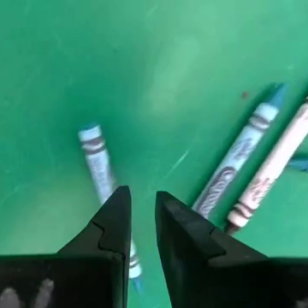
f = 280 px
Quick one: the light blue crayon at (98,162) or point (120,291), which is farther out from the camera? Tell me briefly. The light blue crayon at (98,162) is further.
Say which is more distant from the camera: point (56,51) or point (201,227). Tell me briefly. Point (56,51), by depth.
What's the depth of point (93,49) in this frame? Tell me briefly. The depth is 0.107 m.
